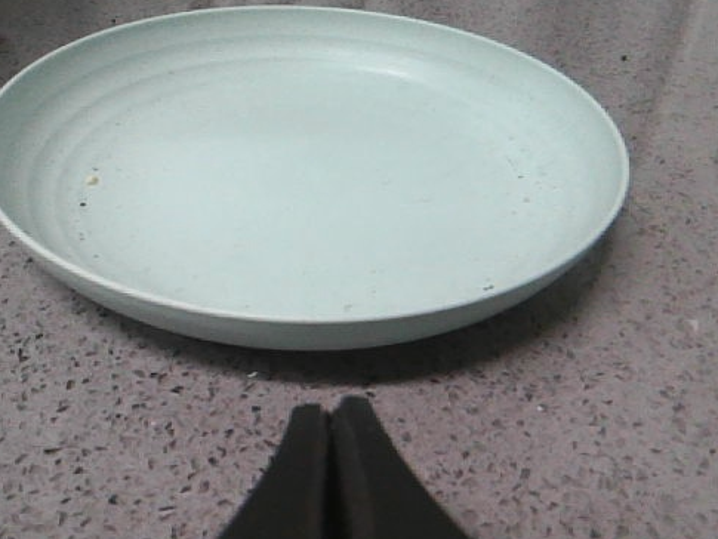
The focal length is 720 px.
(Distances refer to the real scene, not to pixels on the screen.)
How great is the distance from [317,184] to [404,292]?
0.062 metres

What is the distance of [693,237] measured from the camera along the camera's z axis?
25.0cm

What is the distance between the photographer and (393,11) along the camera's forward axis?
0.413 meters

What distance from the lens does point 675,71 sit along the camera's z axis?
1.199ft

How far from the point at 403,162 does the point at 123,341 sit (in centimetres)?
12.5

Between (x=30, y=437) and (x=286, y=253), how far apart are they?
0.292ft

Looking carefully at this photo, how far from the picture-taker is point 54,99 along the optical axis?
0.259m

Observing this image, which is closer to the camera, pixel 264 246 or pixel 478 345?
pixel 478 345

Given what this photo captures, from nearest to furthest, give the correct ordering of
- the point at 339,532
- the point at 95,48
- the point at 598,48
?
the point at 339,532 < the point at 95,48 < the point at 598,48

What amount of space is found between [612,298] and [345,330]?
9.6cm

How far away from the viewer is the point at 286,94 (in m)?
0.304

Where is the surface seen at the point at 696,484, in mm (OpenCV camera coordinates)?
(77, 49, 170)

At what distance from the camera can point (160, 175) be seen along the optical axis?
9.89 inches

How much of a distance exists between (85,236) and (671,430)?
0.568 feet

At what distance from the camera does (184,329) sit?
17.2 centimetres

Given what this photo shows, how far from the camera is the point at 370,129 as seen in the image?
0.940 feet

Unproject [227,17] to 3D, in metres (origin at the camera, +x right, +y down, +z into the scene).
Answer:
(-0.057, -0.109, 0.311)

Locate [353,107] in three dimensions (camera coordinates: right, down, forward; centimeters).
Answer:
(-0.2, -6.7, 29.9)

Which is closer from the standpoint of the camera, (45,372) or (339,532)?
(339,532)

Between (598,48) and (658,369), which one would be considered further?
(598,48)

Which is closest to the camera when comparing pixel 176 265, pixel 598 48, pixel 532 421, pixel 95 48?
pixel 532 421

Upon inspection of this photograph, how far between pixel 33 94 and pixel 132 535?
0.553 ft

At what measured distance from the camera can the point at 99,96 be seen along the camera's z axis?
0.277 metres
